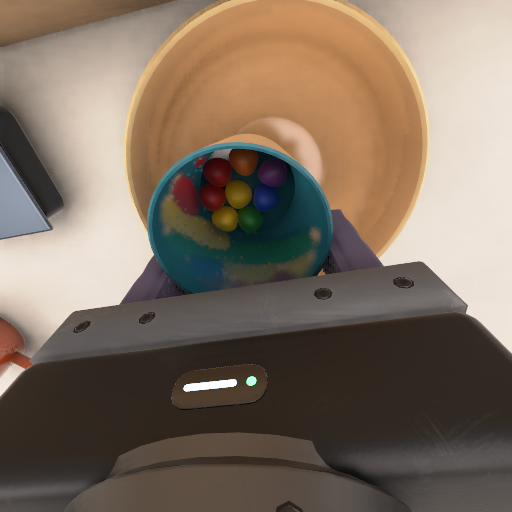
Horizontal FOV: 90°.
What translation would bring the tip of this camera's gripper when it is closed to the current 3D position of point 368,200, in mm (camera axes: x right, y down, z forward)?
(84, -14, 5)

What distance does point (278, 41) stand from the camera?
0.140 m

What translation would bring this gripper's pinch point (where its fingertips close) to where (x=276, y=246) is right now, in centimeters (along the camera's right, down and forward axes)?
(1.4, 2.1, -2.5)

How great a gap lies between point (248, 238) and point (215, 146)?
0.311 ft

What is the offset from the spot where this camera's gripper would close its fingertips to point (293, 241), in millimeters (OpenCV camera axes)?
(23, 18, -37)

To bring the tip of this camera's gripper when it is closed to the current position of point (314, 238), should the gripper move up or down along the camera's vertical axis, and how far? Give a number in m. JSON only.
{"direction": "down", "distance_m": 0.018}

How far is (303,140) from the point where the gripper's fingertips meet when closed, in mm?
66

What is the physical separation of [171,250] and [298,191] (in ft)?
0.275

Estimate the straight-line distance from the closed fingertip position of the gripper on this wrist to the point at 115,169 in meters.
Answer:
0.117

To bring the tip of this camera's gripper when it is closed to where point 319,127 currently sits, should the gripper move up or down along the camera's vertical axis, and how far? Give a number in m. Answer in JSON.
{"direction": "up", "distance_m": 0.061}

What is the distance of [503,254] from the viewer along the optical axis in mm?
237

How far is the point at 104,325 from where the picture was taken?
7.5 cm

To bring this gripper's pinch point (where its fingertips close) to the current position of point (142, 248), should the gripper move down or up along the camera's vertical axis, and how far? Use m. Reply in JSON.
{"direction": "down", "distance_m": 0.020}

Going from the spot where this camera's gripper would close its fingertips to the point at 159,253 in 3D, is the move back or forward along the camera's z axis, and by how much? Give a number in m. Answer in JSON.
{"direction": "back", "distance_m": 0.073}

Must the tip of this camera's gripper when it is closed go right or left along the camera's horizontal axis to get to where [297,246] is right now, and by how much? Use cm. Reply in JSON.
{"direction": "right", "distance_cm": 2.4}

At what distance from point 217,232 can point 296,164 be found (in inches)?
3.62

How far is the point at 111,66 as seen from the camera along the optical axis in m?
0.167

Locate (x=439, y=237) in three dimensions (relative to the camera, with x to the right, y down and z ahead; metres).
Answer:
(0.164, -0.017, 0.228)

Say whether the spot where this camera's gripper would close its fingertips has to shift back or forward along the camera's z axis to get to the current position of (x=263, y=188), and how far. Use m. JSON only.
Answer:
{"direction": "back", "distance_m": 0.028}

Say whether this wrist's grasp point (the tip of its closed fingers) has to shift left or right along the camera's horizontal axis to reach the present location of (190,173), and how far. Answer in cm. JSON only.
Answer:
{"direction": "left", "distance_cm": 3.3}
